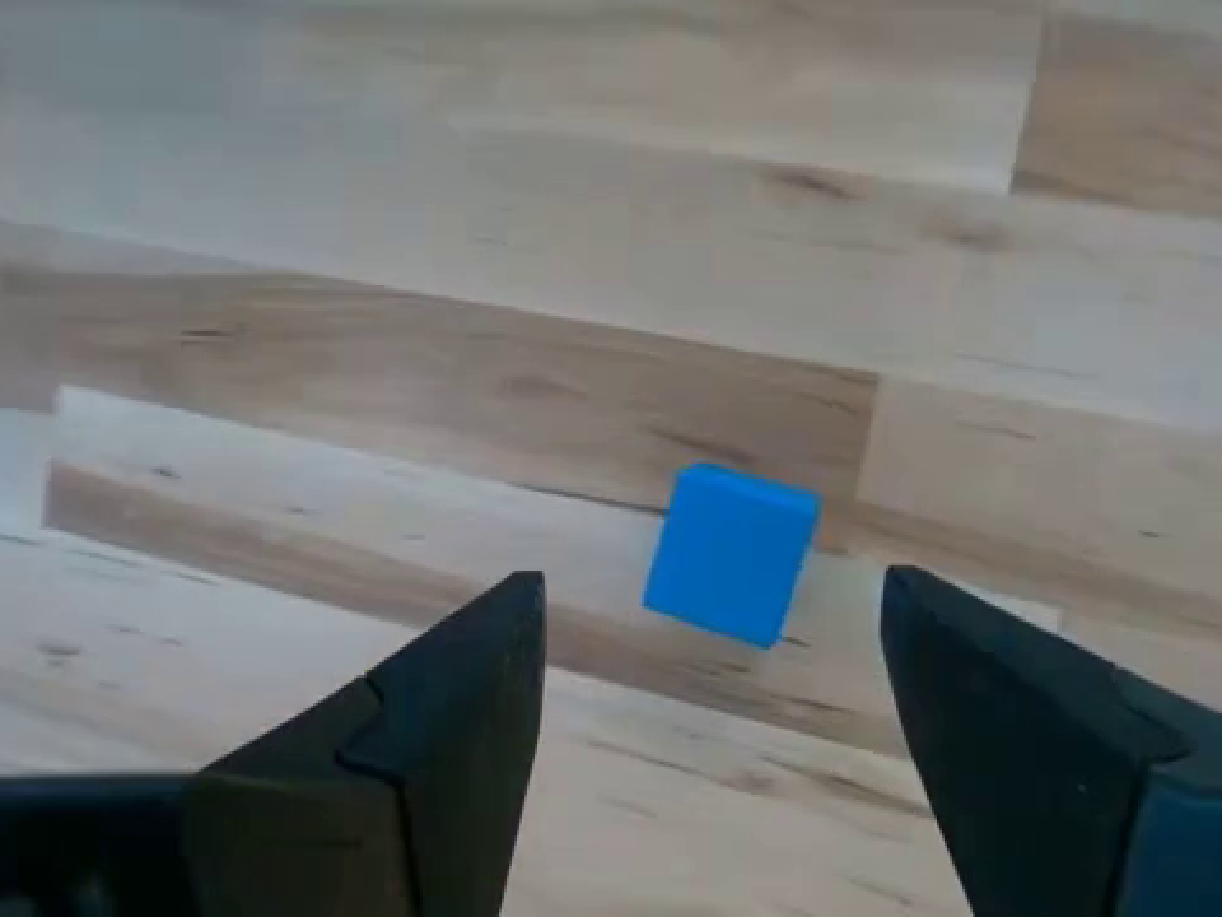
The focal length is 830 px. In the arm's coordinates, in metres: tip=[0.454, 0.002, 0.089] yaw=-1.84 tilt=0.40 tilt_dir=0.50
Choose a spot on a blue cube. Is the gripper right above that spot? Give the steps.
Blue cube: at (739, 526)
Going straight down, the gripper lands at: (782, 530)
Error right in the image: about -0.009 m
Error up in the image: about 0.000 m
Image right, in the arm's axes = (cos(yaw), sin(yaw)) = (cos(-1.84), sin(-1.84)) = (-0.266, -0.964)
Image up, in the arm's axes = (-sin(yaw), cos(yaw)) = (0.964, -0.266)
Move = error right * image right + error up * image up = -0.009 * (-0.266, -0.964) + 0.000 * (0.964, -0.266) = (0.002, 0.009) m
New position = tip + move = (0.454, 0.002) + (0.002, 0.009) = (0.456, 0.011) m
Distance to move = sqrt(0.002^2 + 0.009^2) = 0.009 m
Lined up (within 0.02 m)? 0.009 < 0.02, so yes
